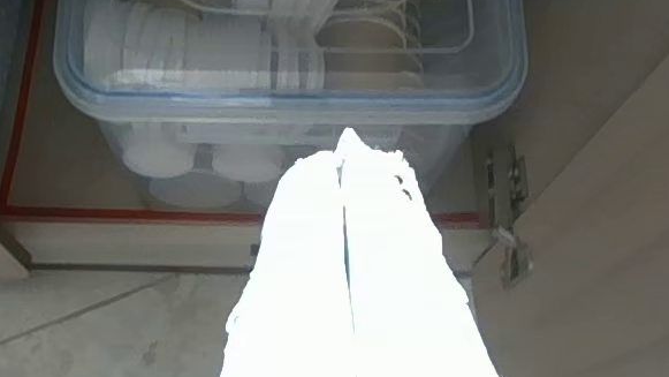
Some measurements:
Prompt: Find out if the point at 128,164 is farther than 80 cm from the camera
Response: No

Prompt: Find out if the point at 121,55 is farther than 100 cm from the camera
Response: No

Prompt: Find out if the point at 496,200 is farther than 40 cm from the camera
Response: Yes

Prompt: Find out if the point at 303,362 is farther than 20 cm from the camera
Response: No

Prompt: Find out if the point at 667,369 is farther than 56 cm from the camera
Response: No

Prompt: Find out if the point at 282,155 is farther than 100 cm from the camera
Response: No

